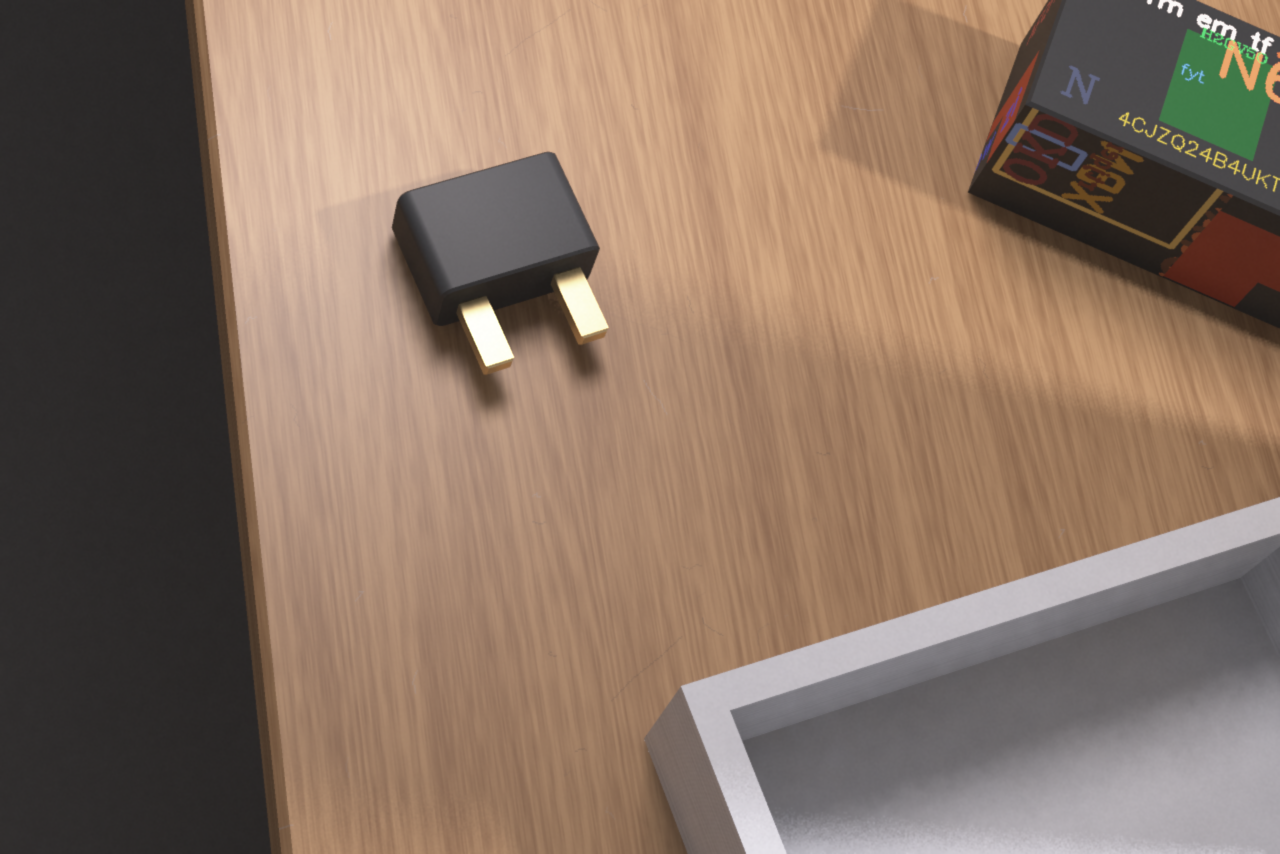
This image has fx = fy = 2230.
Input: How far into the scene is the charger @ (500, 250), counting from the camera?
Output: 46.9cm, roughly.
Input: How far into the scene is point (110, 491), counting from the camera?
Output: 115.6cm, roughly.
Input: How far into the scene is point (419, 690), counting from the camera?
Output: 44.4cm, roughly.
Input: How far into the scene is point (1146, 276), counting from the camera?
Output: 52.0cm, roughly.
